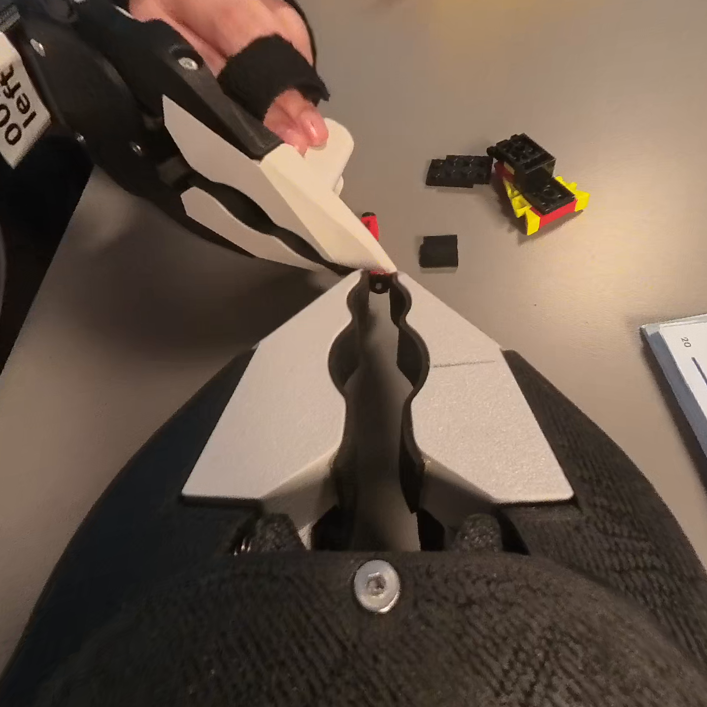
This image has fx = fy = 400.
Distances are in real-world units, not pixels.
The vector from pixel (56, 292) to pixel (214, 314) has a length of 9.9 centimetres.
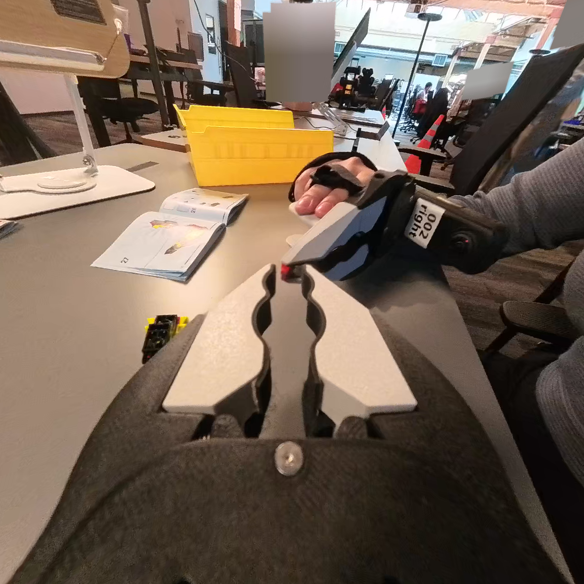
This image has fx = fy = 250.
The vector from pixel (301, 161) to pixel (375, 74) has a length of 620.4 centimetres.
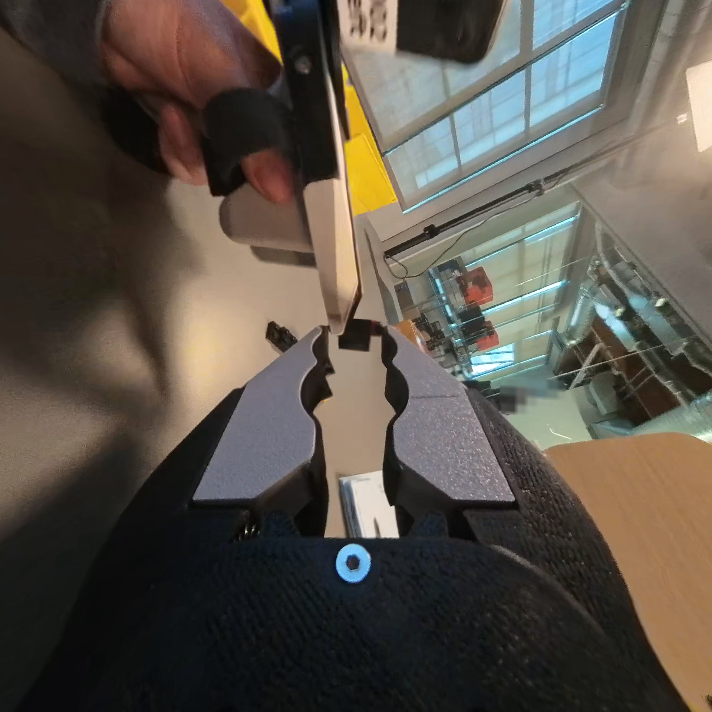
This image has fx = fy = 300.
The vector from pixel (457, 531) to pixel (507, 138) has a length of 399.9 centimetres.
